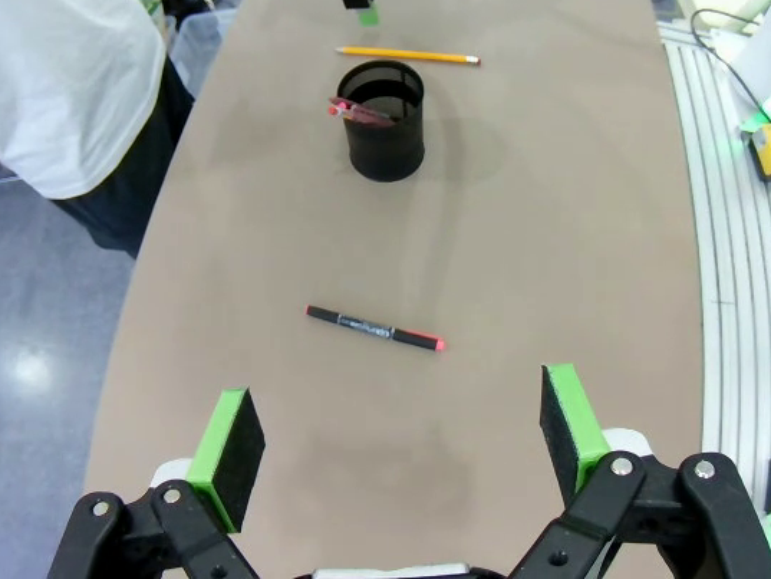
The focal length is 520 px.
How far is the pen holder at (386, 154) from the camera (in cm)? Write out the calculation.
True size ~ 12.5 cm
Edges: (379, 61), (382, 181)
Size in the image = sqrt((382 - 379)**2 + (181 - 61)**2) = 120 px
Depth = focal length * true size / size in the image = 520 * 12.5 / 120 = 54.2 cm
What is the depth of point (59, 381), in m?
1.43
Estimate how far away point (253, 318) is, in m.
0.50
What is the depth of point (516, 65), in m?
0.61
